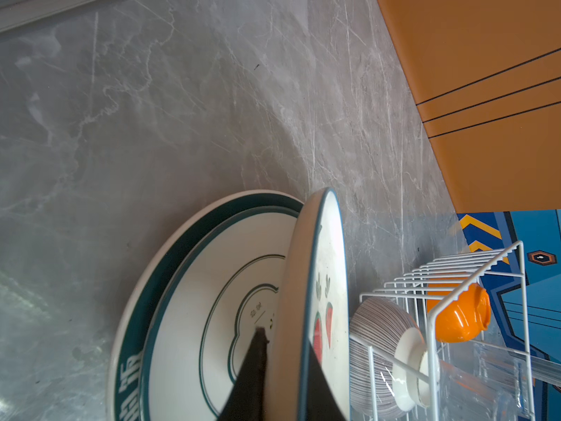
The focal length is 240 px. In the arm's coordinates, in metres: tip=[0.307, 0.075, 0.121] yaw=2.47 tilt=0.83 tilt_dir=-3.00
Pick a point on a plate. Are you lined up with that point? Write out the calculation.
Plate: pixel (122, 399)
Going straight down, the gripper lands at: (211, 300)
Offset right in the image ≈ -0.047 m
Offset up in the image ≈ -0.035 m
Image right, in the arm's axes = (cos(yaw), sin(yaw)) = (cos(2.47), sin(2.47)) = (-0.783, 0.622)
Image up, in the arm's axes = (-sin(yaw), cos(yaw)) = (-0.622, -0.783)
Move = offset right * image right + offset up * image up = -0.047 * (-0.783, 0.622) + (-0.035) * (-0.622, -0.783) = (0.059, -0.002) m
Target = tip + move = (0.307, 0.075) + (0.059, -0.002) = (0.366, 0.073) m
Distance to move = sqrt(0.059^2 + (-0.002)^2) = 0.059 m
Lined up (within 0.02 m)? 0.059 >= 0.02, so no
